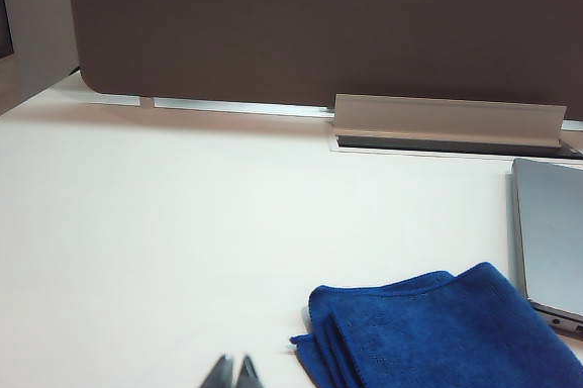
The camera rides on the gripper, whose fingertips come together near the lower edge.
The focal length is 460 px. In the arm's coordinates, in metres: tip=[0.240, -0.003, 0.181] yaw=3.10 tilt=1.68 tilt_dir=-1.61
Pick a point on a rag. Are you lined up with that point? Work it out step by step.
Rag: pixel (454, 351)
Spot straight below the gripper: below the picture
Error right in the picture ≈ 0.129 m
Error up in the picture ≈ 0.170 m
Picture right, in the arm's axes = (cos(yaw), sin(yaw)) = (cos(3.10), sin(3.10)) = (-0.999, 0.042)
Picture up, in the arm's axes = (-sin(yaw), cos(yaw)) = (-0.042, -0.999)
Move = error right × picture right + error up × picture up = 0.129 × (-0.999, 0.042) + 0.170 × (-0.042, -0.999) = (-0.136, -0.164) m
Goal = tip + move = (0.240, -0.003) + (-0.136, -0.164) = (0.104, -0.167) m
Distance to move = √((-0.136)² + (-0.164)²) = 0.213 m
Lined up (within 0.02 m)? 0.213 ≥ 0.02, so no
